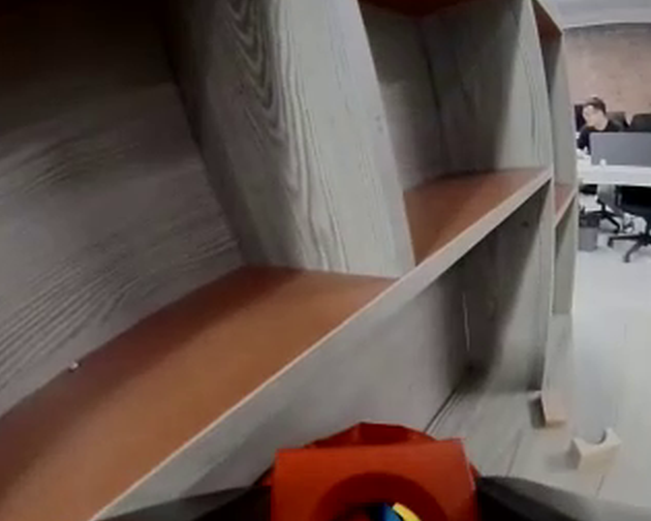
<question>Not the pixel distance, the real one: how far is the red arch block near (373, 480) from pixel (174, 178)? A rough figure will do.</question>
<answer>approx 20 cm</answer>
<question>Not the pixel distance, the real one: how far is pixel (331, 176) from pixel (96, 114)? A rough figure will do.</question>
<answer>approx 15 cm</answer>
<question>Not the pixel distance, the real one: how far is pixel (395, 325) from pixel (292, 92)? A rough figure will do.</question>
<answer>approx 28 cm</answer>
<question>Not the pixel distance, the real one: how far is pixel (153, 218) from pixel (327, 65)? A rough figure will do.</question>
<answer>approx 13 cm</answer>
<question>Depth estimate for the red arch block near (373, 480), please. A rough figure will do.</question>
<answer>Looks like 8 cm.</answer>
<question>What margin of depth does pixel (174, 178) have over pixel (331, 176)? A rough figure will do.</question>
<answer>6 cm more distance.</answer>
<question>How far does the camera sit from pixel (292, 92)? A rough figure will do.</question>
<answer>Close to 12 cm.</answer>
